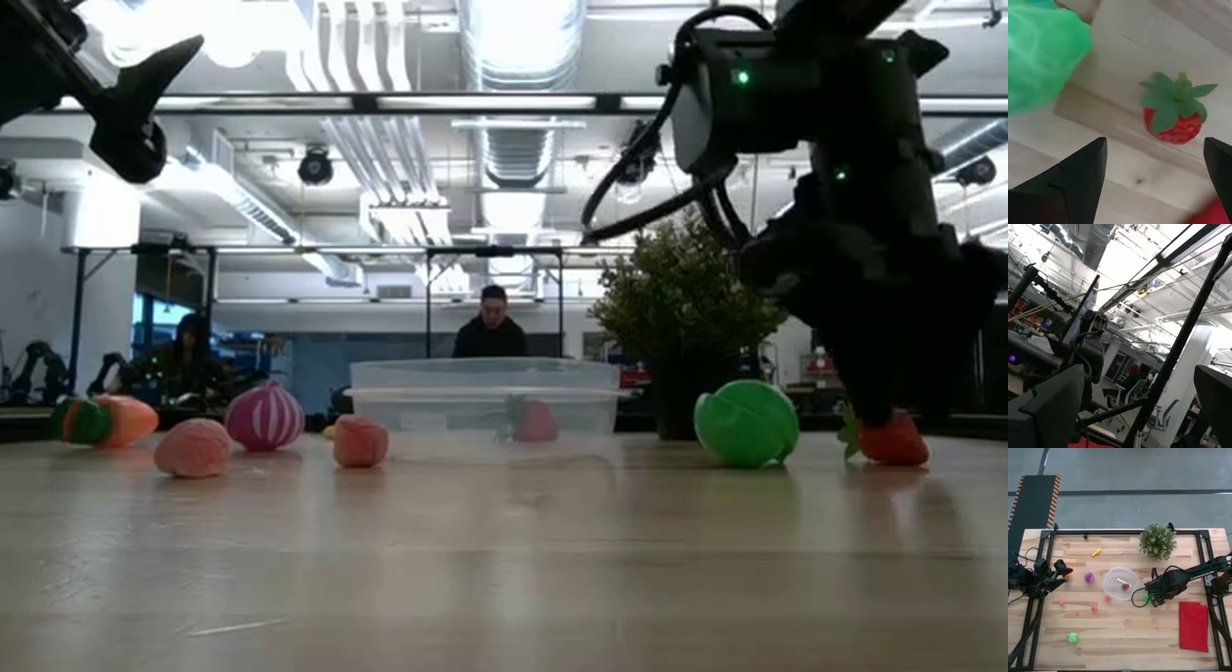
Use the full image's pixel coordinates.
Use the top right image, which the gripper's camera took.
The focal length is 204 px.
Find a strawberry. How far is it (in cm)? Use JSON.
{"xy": [1173, 116], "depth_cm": 9.6}
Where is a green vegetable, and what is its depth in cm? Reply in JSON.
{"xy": [1009, 56], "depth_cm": 7.0}
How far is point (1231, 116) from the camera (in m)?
0.129
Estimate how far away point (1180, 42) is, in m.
0.110
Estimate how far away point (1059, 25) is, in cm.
8.4
